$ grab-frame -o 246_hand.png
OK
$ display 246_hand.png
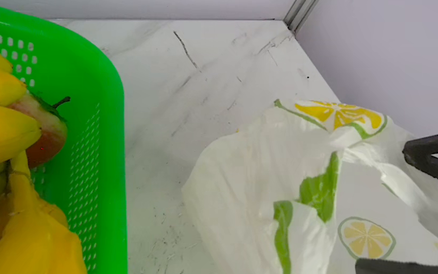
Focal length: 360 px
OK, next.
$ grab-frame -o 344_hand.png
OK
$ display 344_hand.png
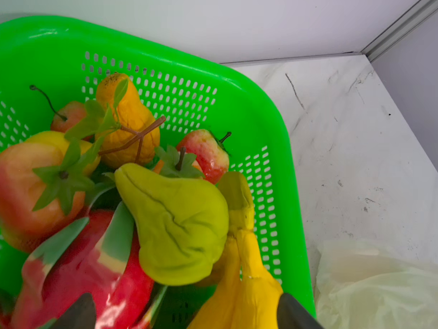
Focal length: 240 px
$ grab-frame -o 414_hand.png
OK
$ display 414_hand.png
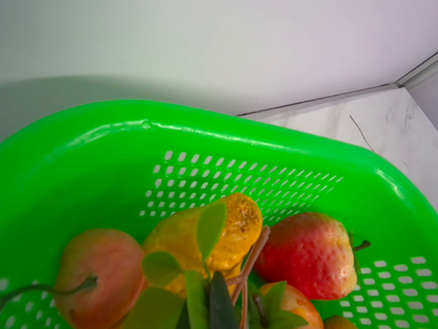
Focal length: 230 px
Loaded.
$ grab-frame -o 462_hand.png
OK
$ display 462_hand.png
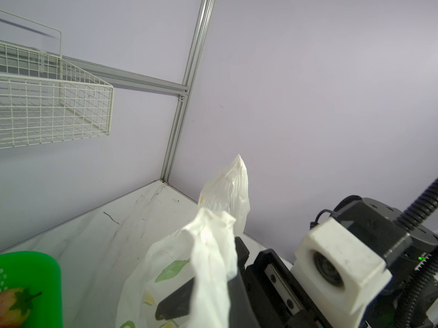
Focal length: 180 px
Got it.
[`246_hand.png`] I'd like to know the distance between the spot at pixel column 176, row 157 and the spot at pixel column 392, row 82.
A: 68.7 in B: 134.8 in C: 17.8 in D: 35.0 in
C: 17.8 in

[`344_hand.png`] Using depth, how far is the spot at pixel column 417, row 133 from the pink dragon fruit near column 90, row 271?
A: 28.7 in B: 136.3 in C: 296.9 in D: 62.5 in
A: 28.7 in

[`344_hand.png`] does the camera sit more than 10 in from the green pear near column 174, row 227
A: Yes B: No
B: No

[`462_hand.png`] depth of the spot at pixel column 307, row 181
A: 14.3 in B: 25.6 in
B: 25.6 in

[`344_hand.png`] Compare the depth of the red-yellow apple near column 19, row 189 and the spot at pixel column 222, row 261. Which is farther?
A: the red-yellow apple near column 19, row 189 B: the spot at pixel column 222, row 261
B: the spot at pixel column 222, row 261

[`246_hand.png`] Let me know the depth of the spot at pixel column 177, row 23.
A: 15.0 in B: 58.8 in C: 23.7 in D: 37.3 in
C: 23.7 in

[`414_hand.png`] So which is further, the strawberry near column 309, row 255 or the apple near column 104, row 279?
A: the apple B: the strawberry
B: the strawberry

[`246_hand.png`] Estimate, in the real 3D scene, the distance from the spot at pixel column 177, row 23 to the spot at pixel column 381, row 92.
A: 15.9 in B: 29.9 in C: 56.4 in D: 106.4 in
A: 15.9 in

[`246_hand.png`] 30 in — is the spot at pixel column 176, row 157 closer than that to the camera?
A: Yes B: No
A: Yes

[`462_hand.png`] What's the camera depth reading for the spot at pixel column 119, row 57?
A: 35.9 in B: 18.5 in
B: 18.5 in

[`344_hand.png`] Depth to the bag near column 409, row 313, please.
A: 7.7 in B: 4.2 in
A: 7.7 in

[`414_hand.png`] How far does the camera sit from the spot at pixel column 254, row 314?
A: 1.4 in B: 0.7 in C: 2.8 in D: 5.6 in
D: 5.6 in

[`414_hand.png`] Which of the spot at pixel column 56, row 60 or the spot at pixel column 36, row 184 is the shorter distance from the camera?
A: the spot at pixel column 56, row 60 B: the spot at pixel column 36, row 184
B: the spot at pixel column 36, row 184

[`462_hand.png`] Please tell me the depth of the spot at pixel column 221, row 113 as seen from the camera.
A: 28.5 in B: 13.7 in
A: 28.5 in

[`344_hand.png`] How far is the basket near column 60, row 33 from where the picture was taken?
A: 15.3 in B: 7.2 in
B: 7.2 in

